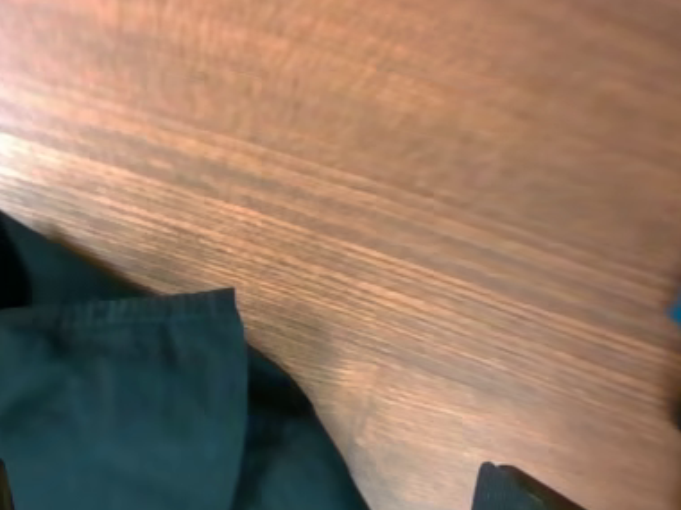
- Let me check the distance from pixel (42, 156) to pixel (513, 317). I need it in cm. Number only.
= 20.1
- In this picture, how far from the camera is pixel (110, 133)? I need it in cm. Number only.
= 22.2
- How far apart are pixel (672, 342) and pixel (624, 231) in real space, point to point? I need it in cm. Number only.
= 5.1
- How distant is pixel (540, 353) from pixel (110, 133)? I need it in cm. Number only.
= 19.6
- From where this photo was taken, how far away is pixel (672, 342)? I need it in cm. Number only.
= 26.2
